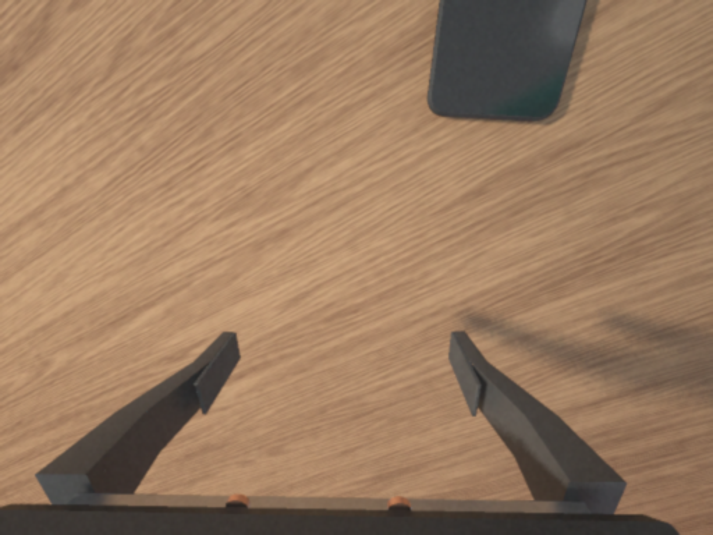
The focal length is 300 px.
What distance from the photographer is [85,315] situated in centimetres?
25.7

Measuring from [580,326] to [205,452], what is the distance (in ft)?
1.221

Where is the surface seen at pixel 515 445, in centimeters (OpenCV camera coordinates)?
(4.8, 5.3, 8.8)

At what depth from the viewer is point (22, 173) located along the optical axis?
215 mm

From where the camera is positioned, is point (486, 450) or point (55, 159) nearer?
point (55, 159)

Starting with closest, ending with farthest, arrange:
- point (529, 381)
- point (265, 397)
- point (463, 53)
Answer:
point (463, 53)
point (529, 381)
point (265, 397)

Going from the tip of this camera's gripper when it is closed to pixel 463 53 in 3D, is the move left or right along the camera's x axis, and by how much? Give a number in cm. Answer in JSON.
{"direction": "right", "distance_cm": 6.5}

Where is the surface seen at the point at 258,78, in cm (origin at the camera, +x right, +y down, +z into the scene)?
(-6.0, -11.6, 18.2)

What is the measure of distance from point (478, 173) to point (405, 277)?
87 mm

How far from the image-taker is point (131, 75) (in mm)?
187

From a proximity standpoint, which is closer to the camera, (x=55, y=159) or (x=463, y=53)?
(x=463, y=53)

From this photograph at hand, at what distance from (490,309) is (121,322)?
309 mm

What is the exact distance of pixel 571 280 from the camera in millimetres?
216

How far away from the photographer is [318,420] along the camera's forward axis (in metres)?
0.283

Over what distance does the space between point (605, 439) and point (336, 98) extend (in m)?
0.362

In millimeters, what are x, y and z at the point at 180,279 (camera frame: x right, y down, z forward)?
(-141, 9, 238)

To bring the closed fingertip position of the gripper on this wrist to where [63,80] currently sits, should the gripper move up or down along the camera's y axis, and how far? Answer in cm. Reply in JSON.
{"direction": "up", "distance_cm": 15.5}

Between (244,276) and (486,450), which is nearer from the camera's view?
(244,276)

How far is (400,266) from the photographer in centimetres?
22.1

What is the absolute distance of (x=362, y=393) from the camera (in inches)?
10.53

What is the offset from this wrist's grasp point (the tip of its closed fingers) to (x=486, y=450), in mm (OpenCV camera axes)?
(130, 141, 152)

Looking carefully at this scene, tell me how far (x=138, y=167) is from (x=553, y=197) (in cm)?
28.4

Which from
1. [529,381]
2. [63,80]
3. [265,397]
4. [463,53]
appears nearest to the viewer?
[463,53]

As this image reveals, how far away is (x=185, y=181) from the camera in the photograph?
0.684 feet

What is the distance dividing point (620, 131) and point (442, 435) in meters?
0.272

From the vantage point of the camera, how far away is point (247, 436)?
298 mm

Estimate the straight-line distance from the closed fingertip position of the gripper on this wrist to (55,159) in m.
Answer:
0.247
